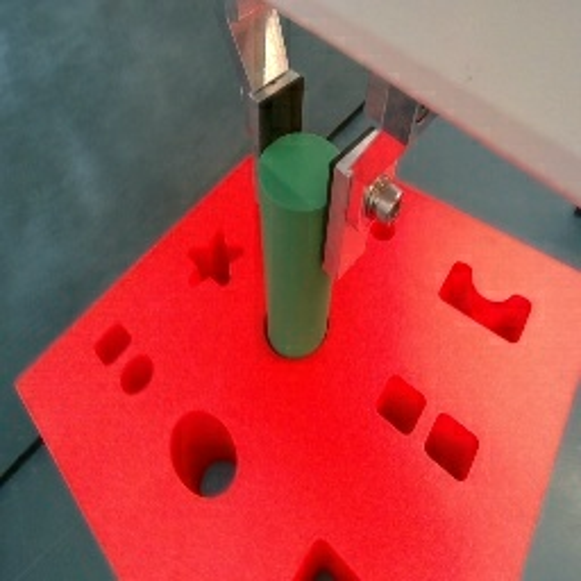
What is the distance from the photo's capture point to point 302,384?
0.177 meters

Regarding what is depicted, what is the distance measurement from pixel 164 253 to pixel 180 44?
0.142 meters

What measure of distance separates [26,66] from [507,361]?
32.1 centimetres

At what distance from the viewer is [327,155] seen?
0.430 ft

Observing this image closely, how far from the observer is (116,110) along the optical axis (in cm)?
26.2

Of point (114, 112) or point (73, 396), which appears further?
point (114, 112)

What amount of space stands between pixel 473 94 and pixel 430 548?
128mm

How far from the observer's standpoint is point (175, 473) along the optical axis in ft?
0.531

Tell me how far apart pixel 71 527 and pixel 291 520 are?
141mm

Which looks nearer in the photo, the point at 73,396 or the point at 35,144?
the point at 73,396

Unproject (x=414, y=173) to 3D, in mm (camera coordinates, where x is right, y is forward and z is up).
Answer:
(121, 328, 83)

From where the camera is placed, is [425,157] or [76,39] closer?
[76,39]

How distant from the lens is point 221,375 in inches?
7.28

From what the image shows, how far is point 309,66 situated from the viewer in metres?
0.348

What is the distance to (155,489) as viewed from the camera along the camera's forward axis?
6.27 inches

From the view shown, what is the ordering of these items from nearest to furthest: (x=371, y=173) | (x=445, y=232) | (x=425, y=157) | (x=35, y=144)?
(x=371, y=173)
(x=445, y=232)
(x=35, y=144)
(x=425, y=157)

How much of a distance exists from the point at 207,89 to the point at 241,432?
0.224 metres

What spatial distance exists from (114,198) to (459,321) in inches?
9.34

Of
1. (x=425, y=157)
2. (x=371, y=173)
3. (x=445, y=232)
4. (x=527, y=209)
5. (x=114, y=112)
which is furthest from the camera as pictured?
(x=425, y=157)

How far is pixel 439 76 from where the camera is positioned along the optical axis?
0.063 meters

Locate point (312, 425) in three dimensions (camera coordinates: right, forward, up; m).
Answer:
(0.013, 0.166, -0.046)

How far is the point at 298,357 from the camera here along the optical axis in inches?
7.26

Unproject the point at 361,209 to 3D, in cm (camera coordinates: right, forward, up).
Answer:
(2.4, 11.1, 2.0)
